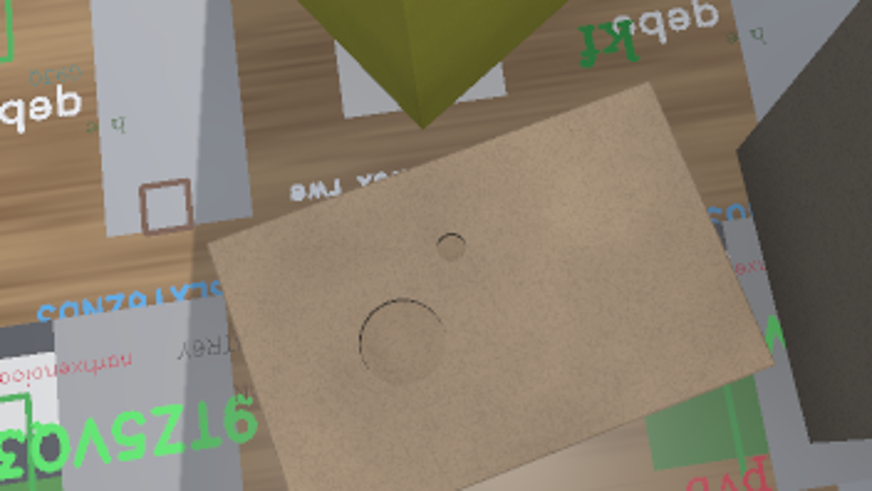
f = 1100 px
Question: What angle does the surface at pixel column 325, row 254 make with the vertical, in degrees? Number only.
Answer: 90

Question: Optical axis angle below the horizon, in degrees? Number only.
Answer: 79

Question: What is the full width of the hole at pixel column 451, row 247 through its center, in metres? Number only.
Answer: 0.007

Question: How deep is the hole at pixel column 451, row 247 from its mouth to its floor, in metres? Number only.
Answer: 0.003

